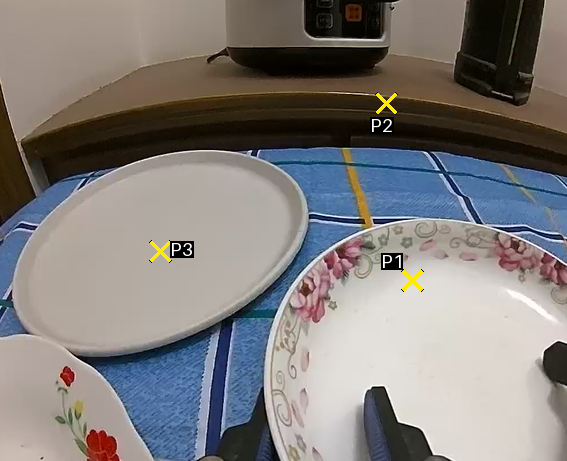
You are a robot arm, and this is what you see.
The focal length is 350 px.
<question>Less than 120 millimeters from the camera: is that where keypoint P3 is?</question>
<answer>No.</answer>
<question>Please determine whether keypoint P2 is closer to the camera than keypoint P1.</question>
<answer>No.</answer>
